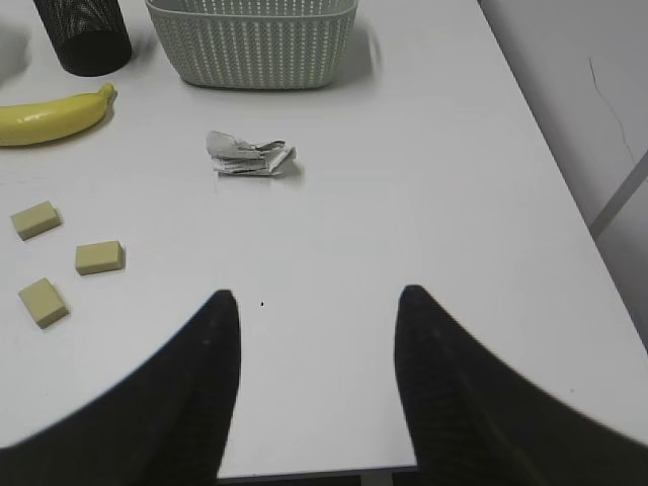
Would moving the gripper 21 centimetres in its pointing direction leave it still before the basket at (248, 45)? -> Yes.
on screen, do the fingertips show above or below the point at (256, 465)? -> Above.
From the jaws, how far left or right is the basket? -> 6.0 centimetres to the left.
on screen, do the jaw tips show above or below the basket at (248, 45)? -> Below.
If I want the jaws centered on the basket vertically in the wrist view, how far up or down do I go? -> 3.3 centimetres up.
